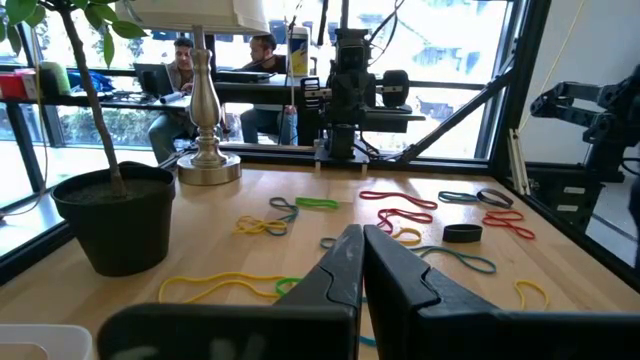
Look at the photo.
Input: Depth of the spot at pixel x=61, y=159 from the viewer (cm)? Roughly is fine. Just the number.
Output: 318
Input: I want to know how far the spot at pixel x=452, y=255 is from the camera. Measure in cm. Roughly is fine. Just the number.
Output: 43
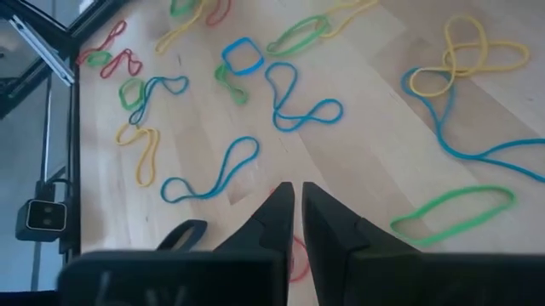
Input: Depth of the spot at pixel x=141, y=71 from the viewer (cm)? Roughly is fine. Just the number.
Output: 45
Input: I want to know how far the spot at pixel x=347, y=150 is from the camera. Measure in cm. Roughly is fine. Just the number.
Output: 24
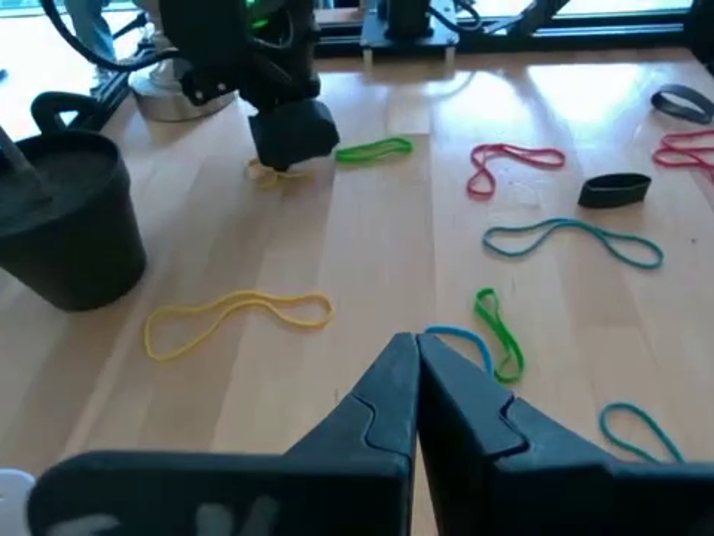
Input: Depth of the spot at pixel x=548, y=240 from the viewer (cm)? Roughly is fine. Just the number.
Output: 39
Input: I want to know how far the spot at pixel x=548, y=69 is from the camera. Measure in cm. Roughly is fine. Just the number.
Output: 59
